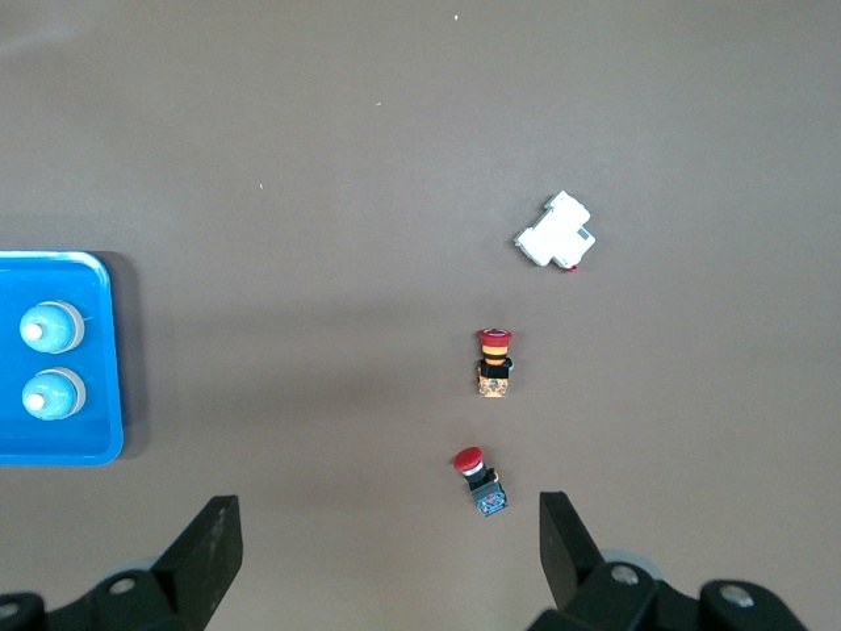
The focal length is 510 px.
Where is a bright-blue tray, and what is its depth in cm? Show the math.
Pixel: (86, 439)
Edges: (61, 253), (61, 464)
Size in the image = 464 - 253 = 211 px
Actual size ≈ 26.3 cm
Distance from the camera = focal length × actual size / size in the image = 510 × 26.3 / 211 = 63.6 cm
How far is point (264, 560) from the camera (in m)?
0.670
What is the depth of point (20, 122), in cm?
59.6
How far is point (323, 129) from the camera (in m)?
0.589
